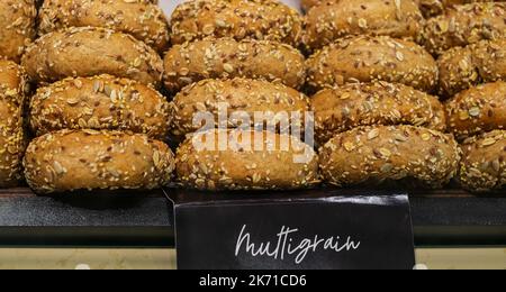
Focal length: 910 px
- how far away is the multigrain bread roll @ x=96, y=162 from the camera in this shot
Use centimeters. Round it.
= 61
- how far away is the black chalkboard sign from the camera in this shot
Use centimeters. Round it.
= 63
- Between the black chalkboard sign and the multigrain bread roll @ x=96, y=162, which object is physically bigger?
= black chalkboard sign
